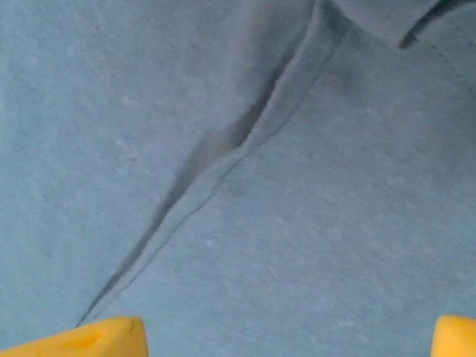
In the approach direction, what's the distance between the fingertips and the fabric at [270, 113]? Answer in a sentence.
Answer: Measured along the approach axis, the fingertips are short of the fabric at [270, 113] by 64 millimetres.
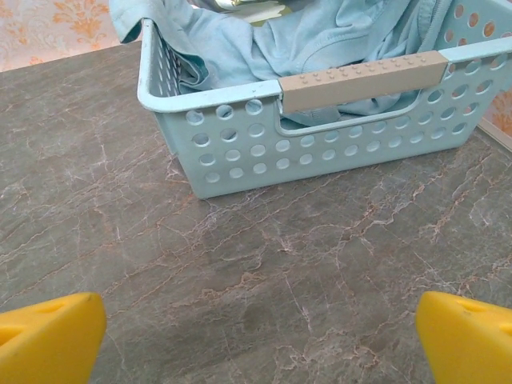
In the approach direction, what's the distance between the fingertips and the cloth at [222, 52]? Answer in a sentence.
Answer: Measured along the approach axis, the fingertips are short of the cloth at [222, 52] by 207 millimetres.
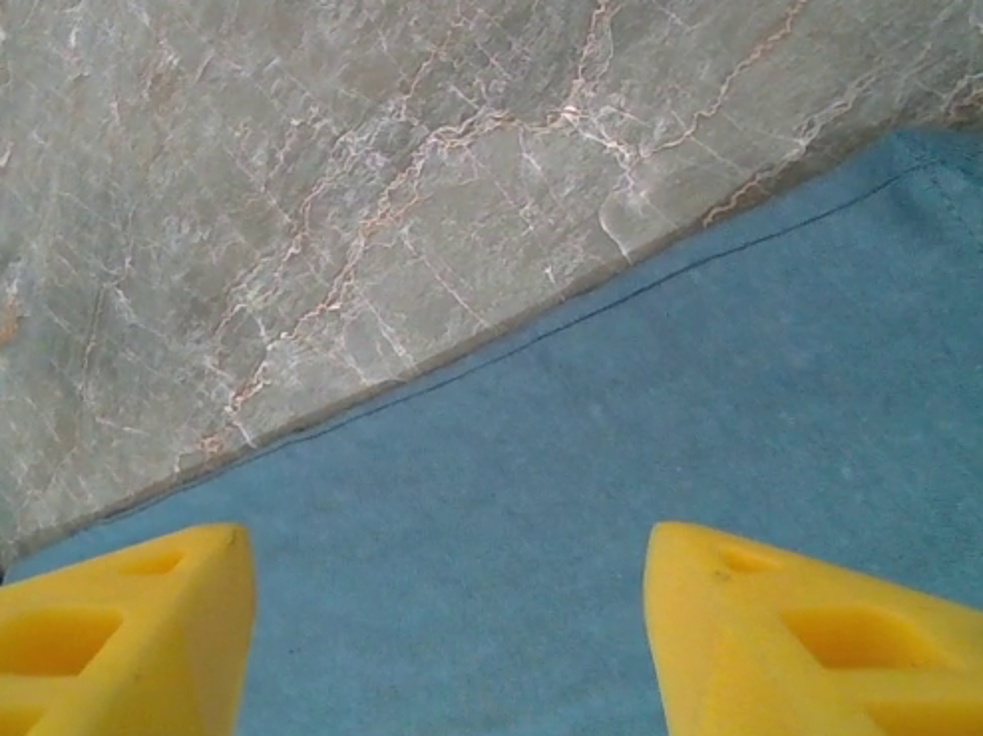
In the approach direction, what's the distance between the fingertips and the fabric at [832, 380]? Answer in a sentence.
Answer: Measured along the approach axis, the fingertips are short of the fabric at [832, 380] by 60 millimetres.
